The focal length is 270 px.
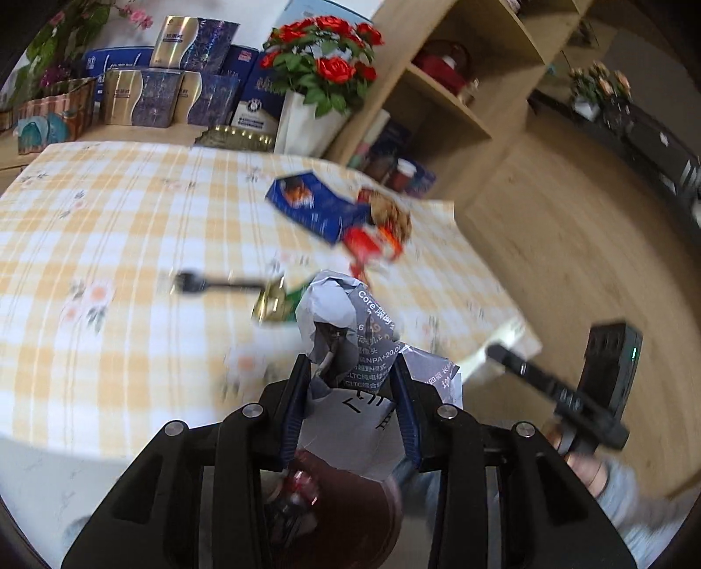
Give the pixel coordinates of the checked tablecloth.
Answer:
(109,244)

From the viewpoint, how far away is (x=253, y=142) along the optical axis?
2.093 feet

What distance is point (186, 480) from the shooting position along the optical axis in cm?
5.0

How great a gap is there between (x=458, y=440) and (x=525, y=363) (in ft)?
0.621

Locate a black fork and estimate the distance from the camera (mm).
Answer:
(210, 282), 263 mm

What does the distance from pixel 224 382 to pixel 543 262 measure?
0.871 metres

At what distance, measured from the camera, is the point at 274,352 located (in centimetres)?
25.2

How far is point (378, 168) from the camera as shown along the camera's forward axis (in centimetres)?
78.0

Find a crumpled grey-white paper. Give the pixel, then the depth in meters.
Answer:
(345, 315), 0.099 meters

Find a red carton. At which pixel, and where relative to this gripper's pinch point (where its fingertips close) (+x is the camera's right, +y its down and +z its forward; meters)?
(373, 244), offset (0.038, -0.105, 0.278)

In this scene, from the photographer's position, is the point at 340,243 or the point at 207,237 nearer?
the point at 207,237

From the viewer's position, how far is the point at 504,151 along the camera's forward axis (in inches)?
28.97

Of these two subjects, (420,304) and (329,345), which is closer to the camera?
(329,345)

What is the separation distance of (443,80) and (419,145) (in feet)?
1.061

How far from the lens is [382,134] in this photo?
87.1 cm

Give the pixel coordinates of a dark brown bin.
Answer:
[350,516]

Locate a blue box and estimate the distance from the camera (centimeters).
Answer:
(316, 210), 42.8 centimeters

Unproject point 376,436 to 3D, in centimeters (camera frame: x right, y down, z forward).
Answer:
(1.2, 6.5, 10.8)

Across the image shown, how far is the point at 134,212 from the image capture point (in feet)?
0.866

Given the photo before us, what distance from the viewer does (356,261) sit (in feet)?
1.370

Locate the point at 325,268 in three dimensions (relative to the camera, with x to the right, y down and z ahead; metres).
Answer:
(-0.032, -0.032, 0.378)

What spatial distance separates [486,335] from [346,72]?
59.7 centimetres
